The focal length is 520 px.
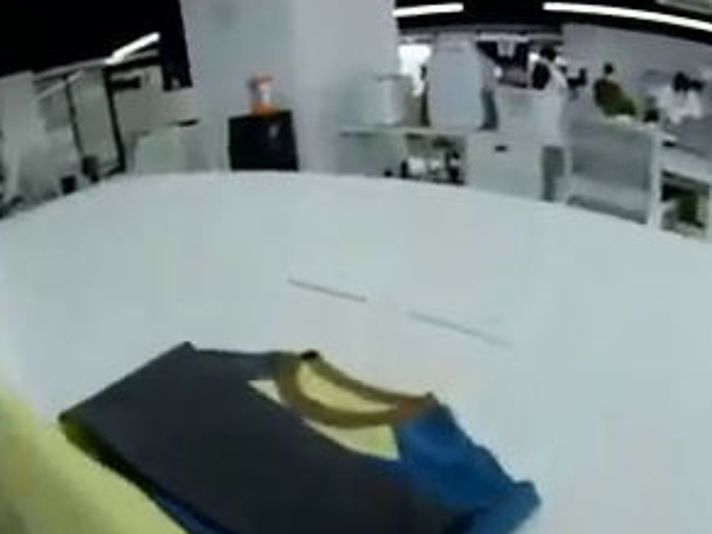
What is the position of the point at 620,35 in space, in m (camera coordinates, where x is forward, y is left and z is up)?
(5.011, -3.031, 2.876)

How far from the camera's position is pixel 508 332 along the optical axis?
475 millimetres

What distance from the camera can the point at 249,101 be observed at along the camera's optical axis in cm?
306.1

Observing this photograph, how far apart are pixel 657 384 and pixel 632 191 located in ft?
6.199

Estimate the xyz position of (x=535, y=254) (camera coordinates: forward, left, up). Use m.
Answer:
(0.682, -0.244, 0.027)

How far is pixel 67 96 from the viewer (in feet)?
16.414

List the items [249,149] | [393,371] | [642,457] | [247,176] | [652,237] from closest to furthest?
[642,457]
[393,371]
[652,237]
[247,176]
[249,149]

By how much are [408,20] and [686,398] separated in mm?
6394

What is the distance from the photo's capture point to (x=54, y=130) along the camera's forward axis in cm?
494.8

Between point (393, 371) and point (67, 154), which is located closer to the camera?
point (393, 371)

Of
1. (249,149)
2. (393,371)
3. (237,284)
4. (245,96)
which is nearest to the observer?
(393,371)

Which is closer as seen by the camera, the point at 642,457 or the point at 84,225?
the point at 642,457

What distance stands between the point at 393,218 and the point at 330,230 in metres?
0.117

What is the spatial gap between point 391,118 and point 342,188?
1.716 metres

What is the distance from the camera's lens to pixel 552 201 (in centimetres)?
226.6

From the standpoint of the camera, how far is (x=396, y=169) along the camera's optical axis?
3241 millimetres

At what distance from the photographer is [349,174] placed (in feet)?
10.344

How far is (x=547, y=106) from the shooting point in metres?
2.284

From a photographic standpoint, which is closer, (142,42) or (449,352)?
(449,352)

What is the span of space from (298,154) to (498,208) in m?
2.216

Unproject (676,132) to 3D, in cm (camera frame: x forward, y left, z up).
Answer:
(356.0, -258.2, 127.7)

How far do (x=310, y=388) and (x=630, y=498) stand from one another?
248mm

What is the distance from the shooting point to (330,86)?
300.6 cm
